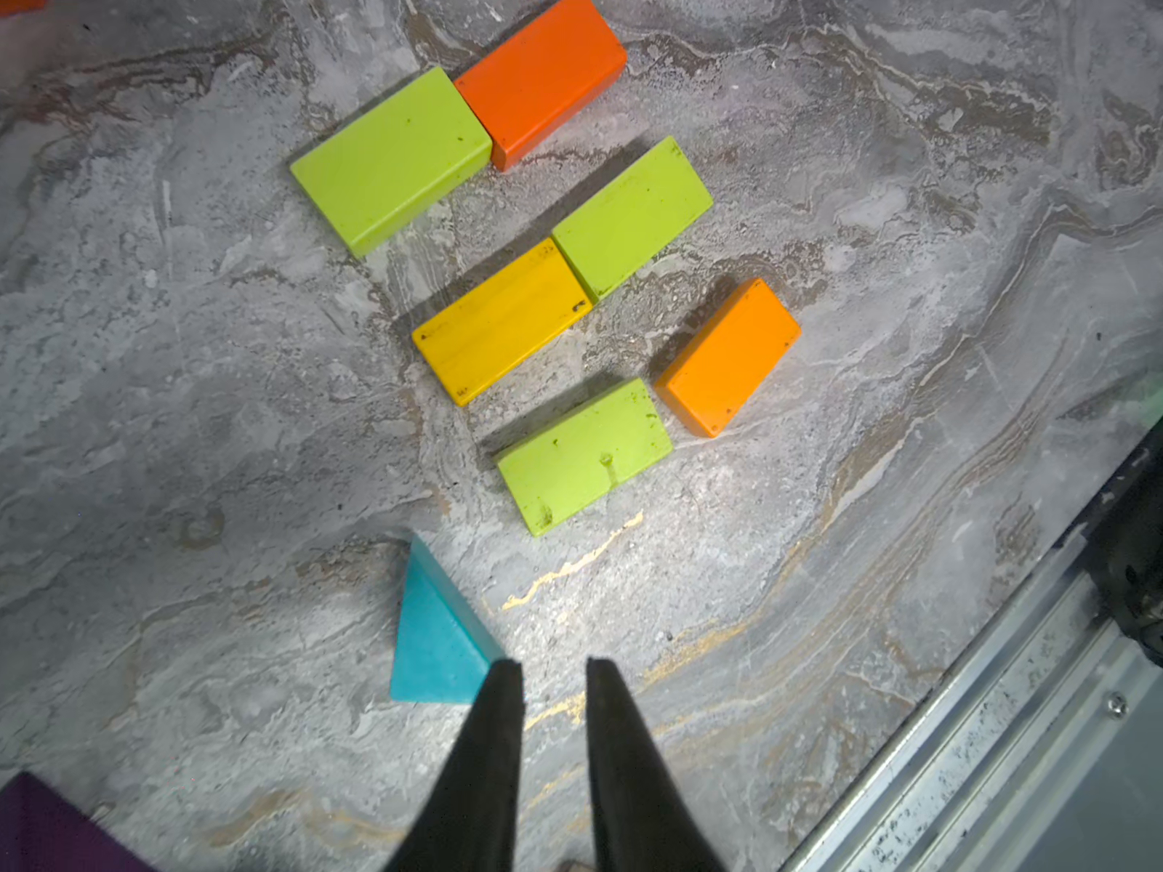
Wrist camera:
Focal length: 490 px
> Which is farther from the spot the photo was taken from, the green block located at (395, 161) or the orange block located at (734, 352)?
The orange block.
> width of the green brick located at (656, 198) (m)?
0.028 m.
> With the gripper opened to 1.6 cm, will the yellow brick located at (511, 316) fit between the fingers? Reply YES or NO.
NO.
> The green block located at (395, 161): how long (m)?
0.060 m.
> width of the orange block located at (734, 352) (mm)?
31 mm.
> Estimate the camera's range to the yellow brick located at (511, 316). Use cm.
17.0 cm.
